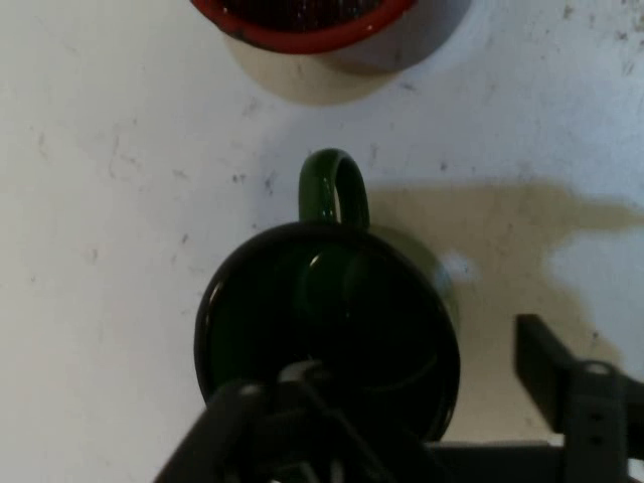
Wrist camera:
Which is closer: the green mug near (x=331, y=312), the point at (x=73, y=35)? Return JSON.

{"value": "green mug near (x=331, y=312)"}

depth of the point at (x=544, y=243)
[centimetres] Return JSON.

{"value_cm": 25.1}

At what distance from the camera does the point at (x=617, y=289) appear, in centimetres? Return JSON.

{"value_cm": 24.4}

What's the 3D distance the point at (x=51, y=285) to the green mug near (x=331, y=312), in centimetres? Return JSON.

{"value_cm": 18.5}

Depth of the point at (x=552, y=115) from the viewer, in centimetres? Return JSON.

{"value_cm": 24.4}

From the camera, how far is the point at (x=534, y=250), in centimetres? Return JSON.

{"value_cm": 25.2}

